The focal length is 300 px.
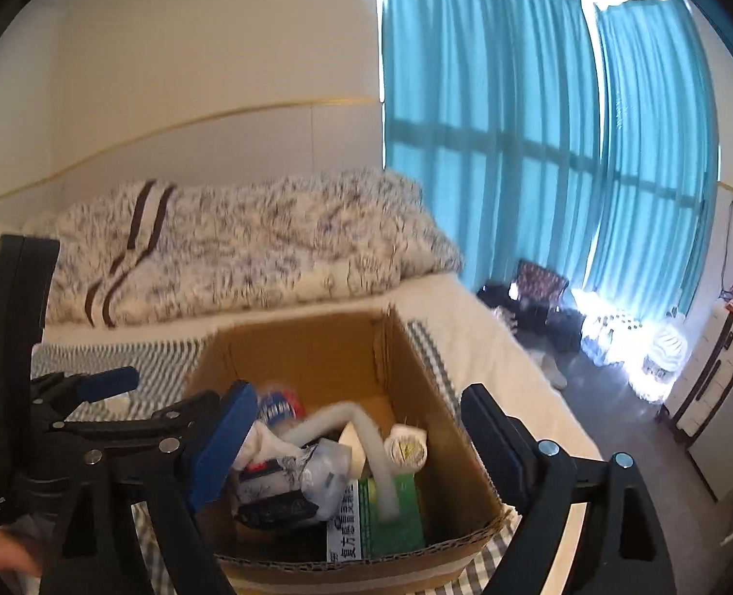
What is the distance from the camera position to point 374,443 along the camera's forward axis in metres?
0.248

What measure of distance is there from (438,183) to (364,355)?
53.01 inches

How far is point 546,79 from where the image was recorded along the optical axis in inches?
47.08

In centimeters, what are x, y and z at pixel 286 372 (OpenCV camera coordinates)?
(-10.3, 9.8, 37.2)

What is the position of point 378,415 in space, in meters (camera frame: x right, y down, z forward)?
(0.017, 0.161, 0.388)

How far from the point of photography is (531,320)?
159.6cm

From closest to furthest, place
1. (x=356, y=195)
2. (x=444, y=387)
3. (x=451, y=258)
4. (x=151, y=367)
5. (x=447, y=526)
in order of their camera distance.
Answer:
1. (x=447, y=526)
2. (x=444, y=387)
3. (x=151, y=367)
4. (x=451, y=258)
5. (x=356, y=195)

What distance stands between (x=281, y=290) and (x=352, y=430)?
1.487 feet

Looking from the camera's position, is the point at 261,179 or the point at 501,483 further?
the point at 261,179

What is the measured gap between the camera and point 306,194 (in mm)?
886

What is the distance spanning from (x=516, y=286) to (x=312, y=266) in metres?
1.614

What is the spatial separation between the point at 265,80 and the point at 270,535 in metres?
1.550

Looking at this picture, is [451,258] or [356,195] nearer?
[451,258]

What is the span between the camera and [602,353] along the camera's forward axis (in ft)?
4.042

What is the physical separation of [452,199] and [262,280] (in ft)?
3.965

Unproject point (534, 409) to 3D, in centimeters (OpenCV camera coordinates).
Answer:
(25.2, 16.5, 37.4)

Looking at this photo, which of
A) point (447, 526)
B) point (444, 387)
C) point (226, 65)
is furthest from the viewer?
point (226, 65)

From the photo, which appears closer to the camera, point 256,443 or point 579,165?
point 256,443

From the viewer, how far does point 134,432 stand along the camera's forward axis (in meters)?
0.092

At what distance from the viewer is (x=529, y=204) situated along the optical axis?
162.2 cm

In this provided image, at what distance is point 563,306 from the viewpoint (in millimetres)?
1673

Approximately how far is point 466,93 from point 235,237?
1328 mm

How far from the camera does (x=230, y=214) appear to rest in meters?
0.911
